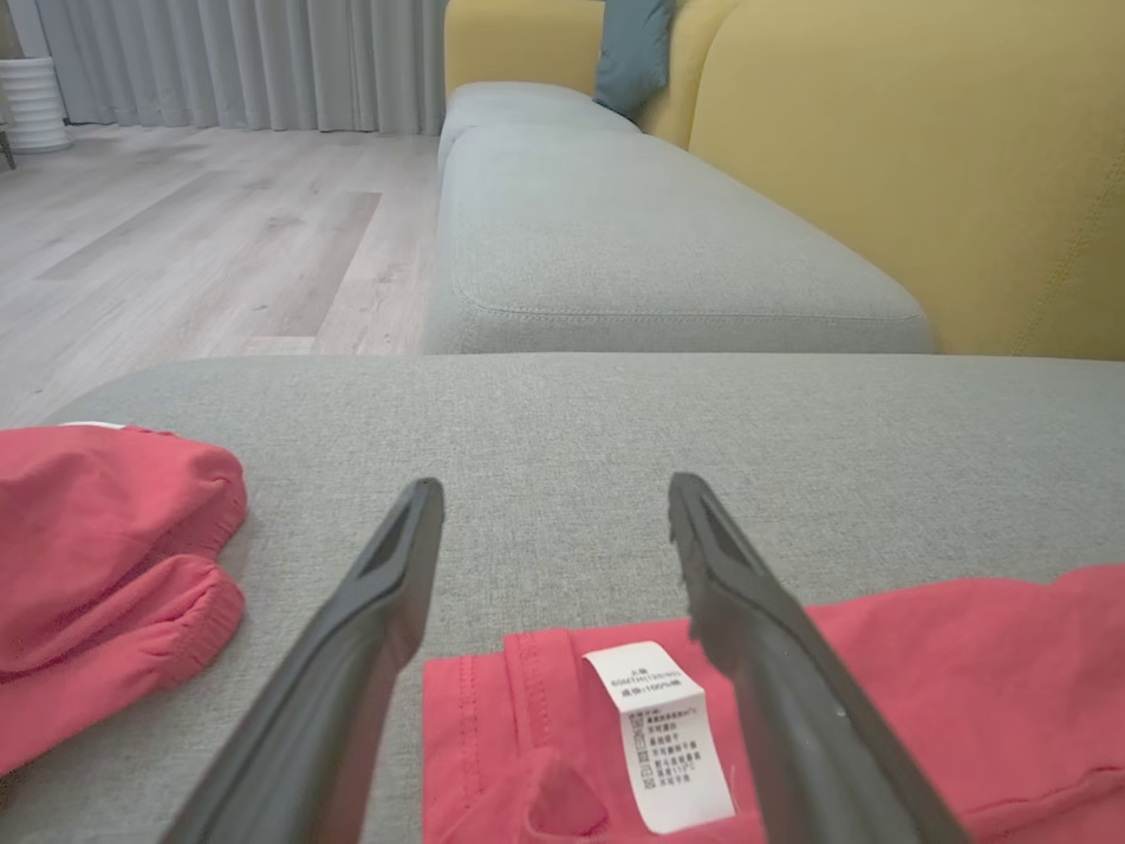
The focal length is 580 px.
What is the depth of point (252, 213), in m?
1.85
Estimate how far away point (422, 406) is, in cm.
33.6
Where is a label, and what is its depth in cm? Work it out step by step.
Position in the image: (659, 731)
Edge pixels: (624, 747), (708, 717)
Size in pixels = √((708 − 624)² + (747 − 717)²) = 89 px
Actual size ≈ 2.5 cm
Depth = focal length × actual size / size in pixels = 580 × 2.5 / 89 = 16.3 cm
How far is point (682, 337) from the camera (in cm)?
57.9
